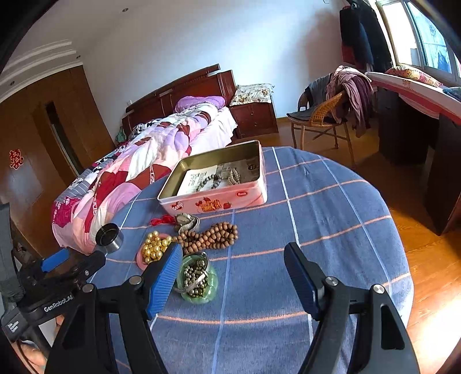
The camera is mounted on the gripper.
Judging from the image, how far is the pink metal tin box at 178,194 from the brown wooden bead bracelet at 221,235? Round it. approximately 18 centimetres
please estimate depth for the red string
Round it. approximately 32 centimetres
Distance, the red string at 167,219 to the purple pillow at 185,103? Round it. approximately 208 centimetres
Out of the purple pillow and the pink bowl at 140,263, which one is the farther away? the purple pillow
